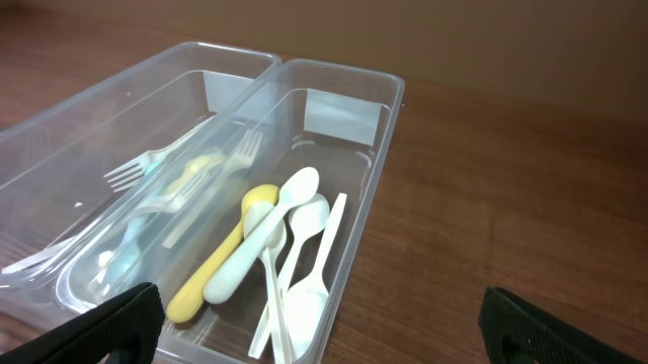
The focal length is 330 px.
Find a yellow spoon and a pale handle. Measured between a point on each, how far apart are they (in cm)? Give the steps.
Yellow spoon: pixel (185, 303), depth ≈ 23.7 cm
Pale handle: pixel (226, 279), depth ≈ 24.6 cm
Gap in the image plane ≈ 3.1 cm
Depth gap = 24.6 − 23.7 = 0.9 cm
Total distance = √(gap in the image plane² + depth gap²) = √(3.1² + 0.9²) = 3.2 cm
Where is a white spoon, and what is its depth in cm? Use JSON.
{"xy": [298, 190], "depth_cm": 31.7}
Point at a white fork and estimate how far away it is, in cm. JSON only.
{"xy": [125, 176], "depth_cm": 34.6}
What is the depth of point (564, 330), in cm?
6.7
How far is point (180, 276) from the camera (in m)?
0.264
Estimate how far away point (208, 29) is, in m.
0.673
